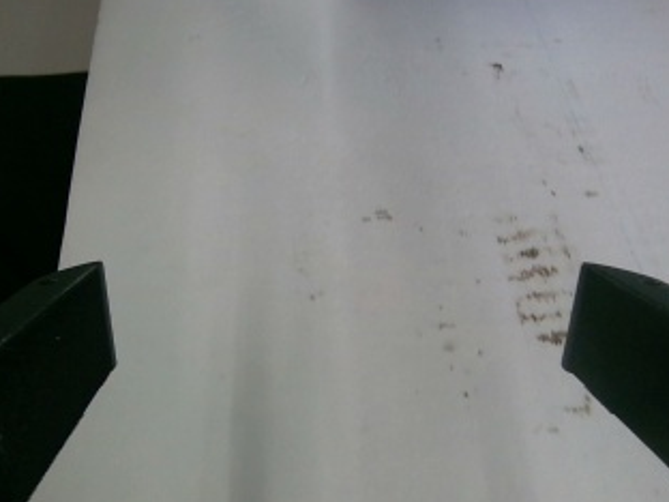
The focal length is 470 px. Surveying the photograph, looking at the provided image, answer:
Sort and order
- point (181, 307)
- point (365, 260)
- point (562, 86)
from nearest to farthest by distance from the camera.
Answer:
1. point (181, 307)
2. point (365, 260)
3. point (562, 86)

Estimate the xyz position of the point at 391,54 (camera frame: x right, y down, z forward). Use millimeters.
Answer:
(36, -127, 306)

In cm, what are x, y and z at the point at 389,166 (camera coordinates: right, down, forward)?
(3.0, -4.8, 26.7)

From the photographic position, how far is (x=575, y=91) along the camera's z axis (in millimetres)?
317

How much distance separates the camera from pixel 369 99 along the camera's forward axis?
0.286m

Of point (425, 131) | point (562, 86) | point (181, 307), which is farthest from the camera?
point (562, 86)

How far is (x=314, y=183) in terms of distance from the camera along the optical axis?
254 millimetres

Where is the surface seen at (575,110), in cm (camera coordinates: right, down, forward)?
(15.2, -8.9, 30.9)

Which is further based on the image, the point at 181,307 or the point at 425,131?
the point at 425,131

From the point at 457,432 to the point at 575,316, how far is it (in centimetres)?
13.1

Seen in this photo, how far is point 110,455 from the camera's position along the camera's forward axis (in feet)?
0.597

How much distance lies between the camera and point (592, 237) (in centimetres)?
26.8

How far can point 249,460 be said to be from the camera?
191 mm

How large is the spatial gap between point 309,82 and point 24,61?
1129mm

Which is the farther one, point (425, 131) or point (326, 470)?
point (425, 131)

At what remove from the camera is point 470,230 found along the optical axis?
0.844 feet

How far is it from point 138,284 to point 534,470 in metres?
0.196

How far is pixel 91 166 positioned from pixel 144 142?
0.031m

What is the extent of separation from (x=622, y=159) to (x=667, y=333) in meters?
0.258

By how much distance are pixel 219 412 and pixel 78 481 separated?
0.061m

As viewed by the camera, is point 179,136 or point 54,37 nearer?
point 179,136

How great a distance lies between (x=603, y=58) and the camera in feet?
1.098

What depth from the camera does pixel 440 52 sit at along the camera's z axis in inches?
12.32
